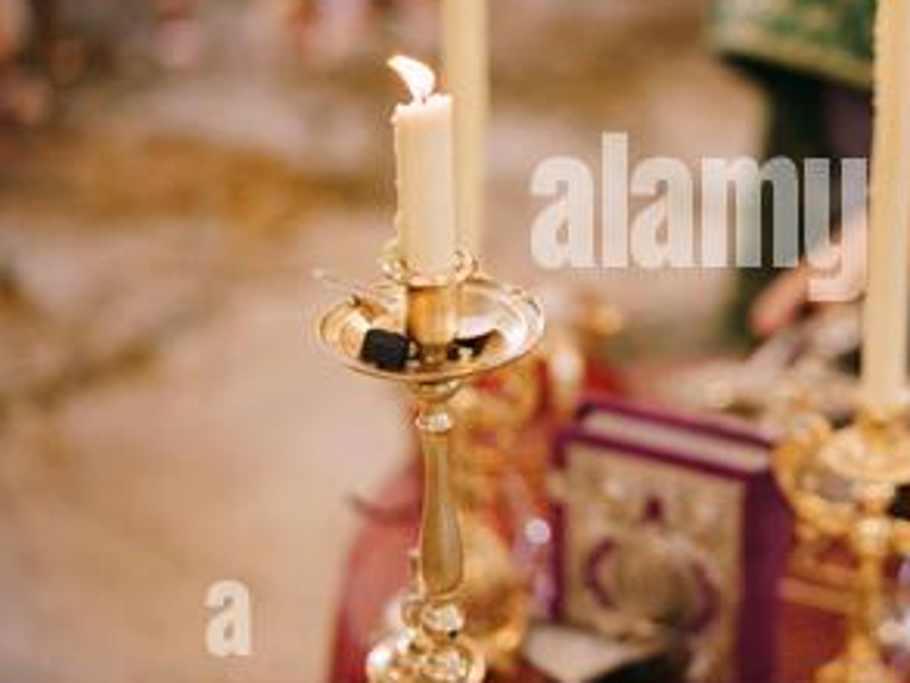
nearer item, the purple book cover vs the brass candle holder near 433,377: the brass candle holder
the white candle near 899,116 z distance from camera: 1.3 m
